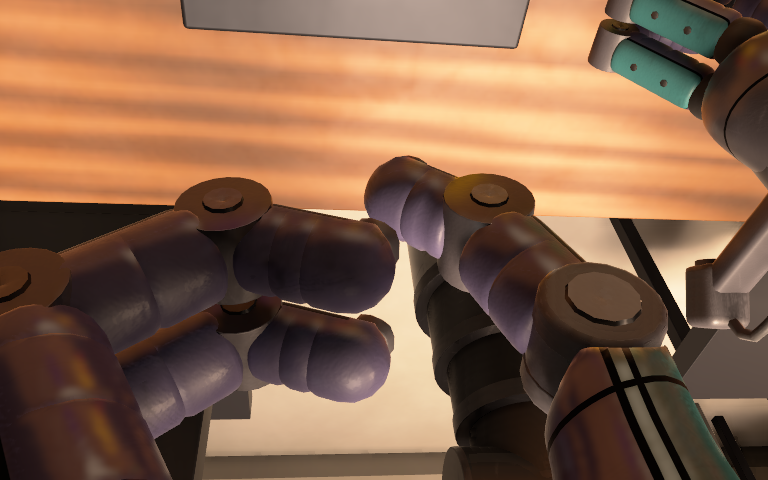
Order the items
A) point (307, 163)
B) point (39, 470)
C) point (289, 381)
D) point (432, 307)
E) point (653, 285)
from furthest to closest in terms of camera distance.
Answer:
1. point (653, 285)
2. point (432, 307)
3. point (307, 163)
4. point (289, 381)
5. point (39, 470)

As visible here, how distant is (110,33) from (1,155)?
0.10 m

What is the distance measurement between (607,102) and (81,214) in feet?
1.99

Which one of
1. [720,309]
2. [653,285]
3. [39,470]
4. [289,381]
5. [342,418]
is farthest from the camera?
[342,418]

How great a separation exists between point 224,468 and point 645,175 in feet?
6.27

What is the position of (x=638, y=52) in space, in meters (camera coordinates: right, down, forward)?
(0.071, -0.052, 0.175)

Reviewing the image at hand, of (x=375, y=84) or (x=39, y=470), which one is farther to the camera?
(x=375, y=84)

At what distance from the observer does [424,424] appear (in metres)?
1.97

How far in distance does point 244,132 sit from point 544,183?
0.559 ft

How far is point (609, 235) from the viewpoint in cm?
145.1

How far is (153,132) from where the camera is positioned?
0.32 m

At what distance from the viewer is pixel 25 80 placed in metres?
0.29

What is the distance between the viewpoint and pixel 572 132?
1.110 feet

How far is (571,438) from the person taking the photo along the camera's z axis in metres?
0.06

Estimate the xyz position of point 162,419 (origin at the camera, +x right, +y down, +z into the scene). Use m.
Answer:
(-0.025, 0.020, 0.071)

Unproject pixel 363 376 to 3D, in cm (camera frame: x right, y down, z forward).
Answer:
(-0.2, 1.6, 7.4)

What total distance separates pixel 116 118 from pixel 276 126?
7.9 centimetres

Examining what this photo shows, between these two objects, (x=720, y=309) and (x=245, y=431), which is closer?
(x=720, y=309)

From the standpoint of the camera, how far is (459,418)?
0.53m

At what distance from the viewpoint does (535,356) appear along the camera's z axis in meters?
0.07

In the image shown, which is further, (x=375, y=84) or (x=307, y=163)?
(x=307, y=163)

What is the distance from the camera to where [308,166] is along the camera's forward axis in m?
0.34

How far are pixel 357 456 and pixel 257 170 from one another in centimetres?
187.8
